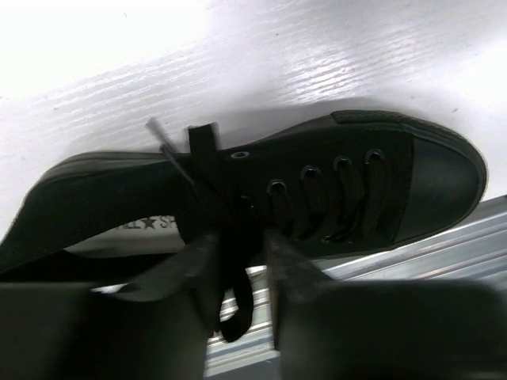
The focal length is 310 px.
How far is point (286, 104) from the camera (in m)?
0.173
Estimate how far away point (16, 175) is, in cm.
17.7
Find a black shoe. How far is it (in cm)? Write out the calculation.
Pixel: (363, 182)
Edges: (19, 212), (486, 170)
Apparent size = √((486 − 19)² + (212 − 170)²) = 469 px
Physical size ≈ 23.4 cm
Distance = focal length × physical size ÷ apparent size = 310 × 23.4 ÷ 469 = 15.5 cm
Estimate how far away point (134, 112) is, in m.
0.167
